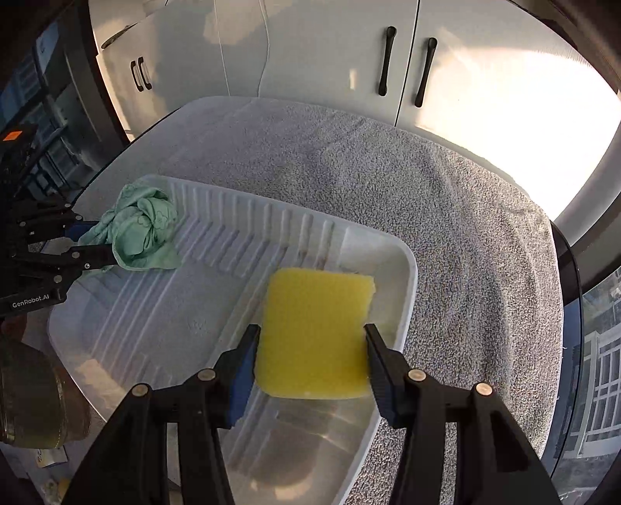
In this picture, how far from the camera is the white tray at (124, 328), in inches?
5.8 in.
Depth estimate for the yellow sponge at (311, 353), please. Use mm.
101 mm.
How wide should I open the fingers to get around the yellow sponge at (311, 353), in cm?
4.8 cm.
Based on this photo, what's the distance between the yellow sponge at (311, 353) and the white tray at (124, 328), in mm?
161 mm.
